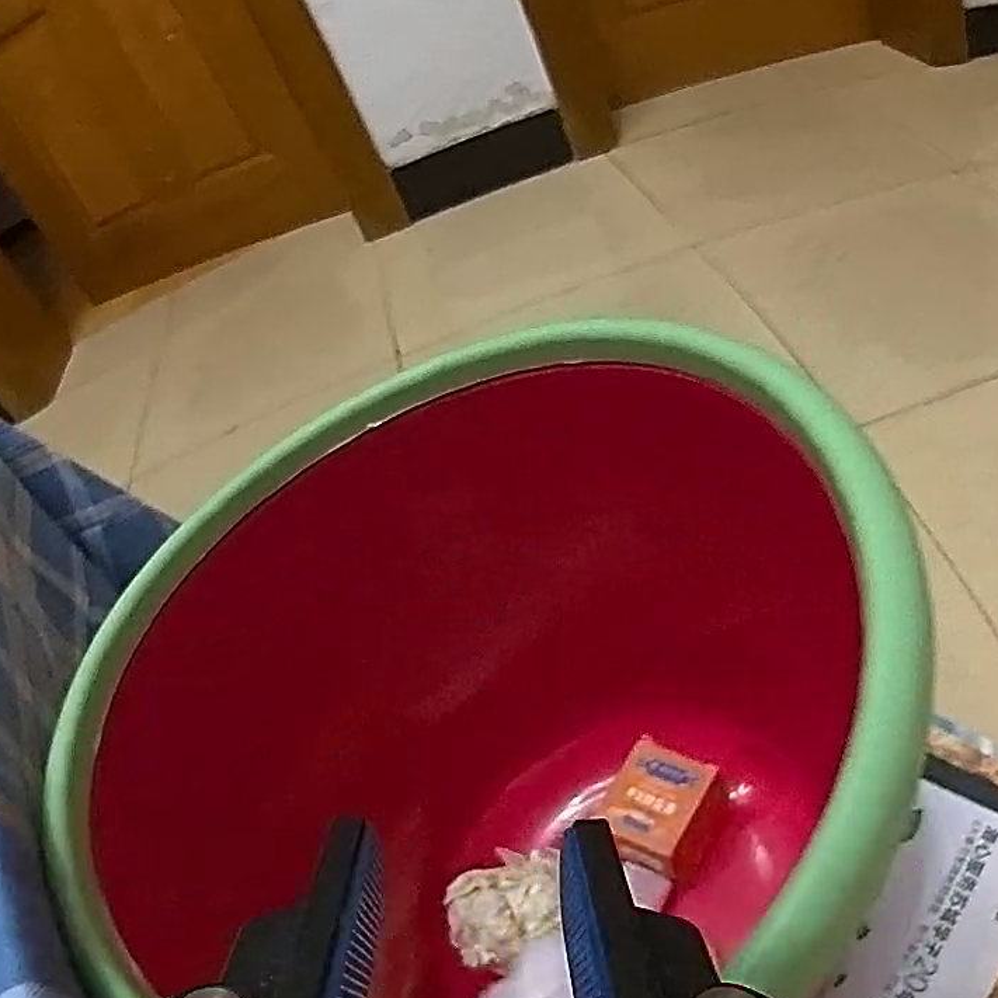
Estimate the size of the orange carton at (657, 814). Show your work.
Physical span ≈ 5.3 cm
Edge pixels: (637, 863), (683, 756)
Span in the image = √((683 − 637)² + (863 − 756)²) = 116 px
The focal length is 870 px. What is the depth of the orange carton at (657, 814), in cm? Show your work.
Distance from the camera = focal length × physical span / span in the image = 870 × 5.3 / 116 = 39.8 cm
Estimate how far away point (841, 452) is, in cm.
18.1
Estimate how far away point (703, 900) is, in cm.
37.7
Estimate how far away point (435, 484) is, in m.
0.310
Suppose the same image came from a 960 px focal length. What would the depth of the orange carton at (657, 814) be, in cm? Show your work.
Distance from the camera = focal length × physical span / span in the image = 960 × 5.3 / 116 = 43.9 cm
